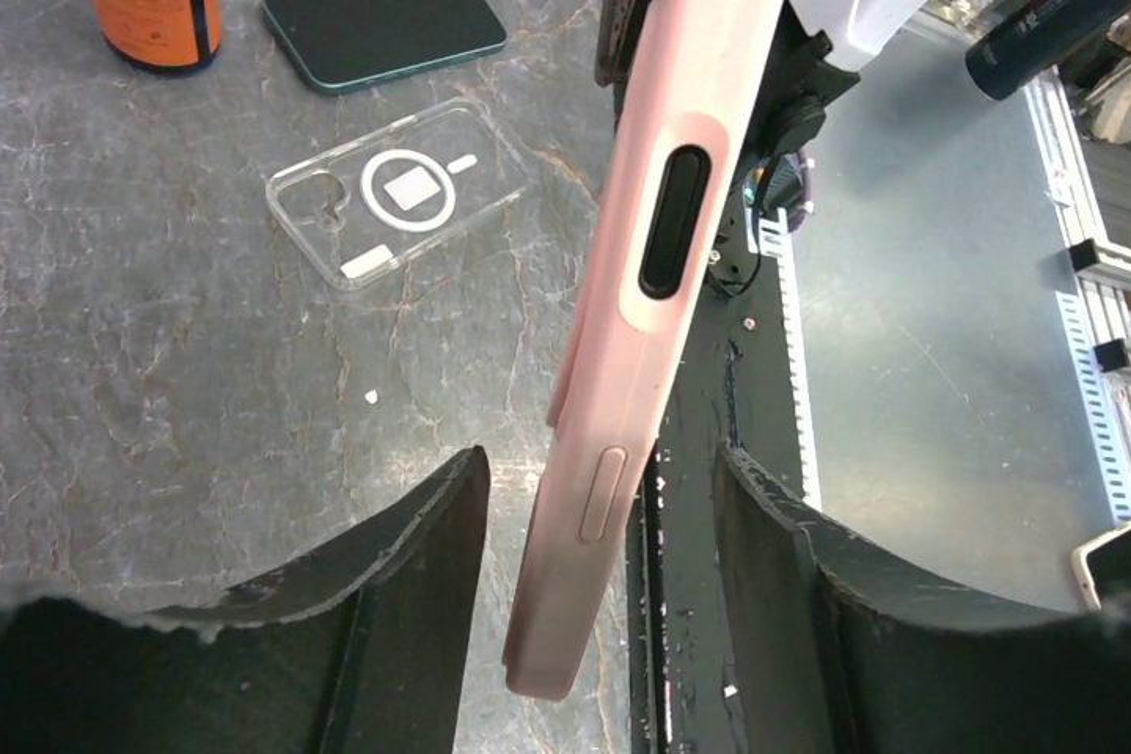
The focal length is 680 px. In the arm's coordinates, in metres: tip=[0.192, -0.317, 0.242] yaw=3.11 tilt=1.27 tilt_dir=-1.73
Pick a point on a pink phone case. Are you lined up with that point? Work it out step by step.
Pink phone case: at (702, 51)
Where the gripper would land if lowered vertically: (433, 566)
Offset right in the picture ~ -0.025 m, after correcting for the viewing angle (in raw pixels, the point is right of the landing spot)
Offset up in the picture ~ 0.021 m
Picture right, in the arm's axes = (cos(yaw), sin(yaw)) = (cos(3.11), sin(3.11)) = (-1.000, 0.032)
Picture up, in the arm's axes = (-sin(yaw), cos(yaw)) = (-0.032, -1.000)
Move = offset right * picture right + offset up * picture up = -0.025 * (-1.000, 0.032) + 0.021 * (-0.032, -1.000) = (0.024, -0.022) m
New position = tip + move = (0.192, -0.317) + (0.024, -0.022) = (0.216, -0.339) m
Distance to move = sqrt(0.024**2 + (-0.022)**2) = 0.033 m
Lined up (within 0.02 m)? 0.033 >= 0.02, so no
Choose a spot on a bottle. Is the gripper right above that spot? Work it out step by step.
Bottle: at (161, 32)
Where the gripper would land if lowered vertically: (433, 566)
Offset right in the picture ~ -0.166 m
Offset up in the picture ~ 0.254 m
Picture right, in the arm's axes = (cos(yaw), sin(yaw)) = (cos(3.11), sin(3.11)) = (-1.000, 0.032)
Picture up, in the arm's axes = (-sin(yaw), cos(yaw)) = (-0.032, -1.000)
Move = offset right * picture right + offset up * picture up = -0.166 * (-1.000, 0.032) + 0.254 * (-0.032, -1.000) = (0.158, -0.259) m
New position = tip + move = (0.192, -0.317) + (0.158, -0.259) = (0.350, -0.576) m
Distance to move = sqrt(0.158**2 + (-0.259)**2) = 0.303 m
Lined up (within 0.02 m)? 0.303 >= 0.02, so no
